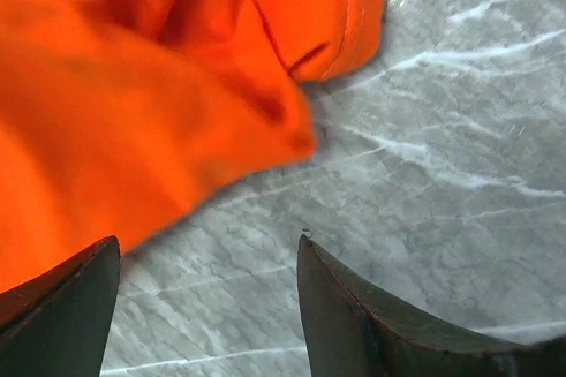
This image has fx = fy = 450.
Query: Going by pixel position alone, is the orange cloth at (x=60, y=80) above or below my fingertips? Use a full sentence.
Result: In the photo, the orange cloth at (x=60, y=80) is above the fingertips.
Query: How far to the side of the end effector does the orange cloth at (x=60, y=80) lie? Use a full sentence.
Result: For the fingers to line up with the orange cloth, the hand should shift 58 mm to the left.
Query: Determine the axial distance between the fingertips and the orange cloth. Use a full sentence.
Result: To be level with the orange cloth, the gripper must still advance 63 mm.
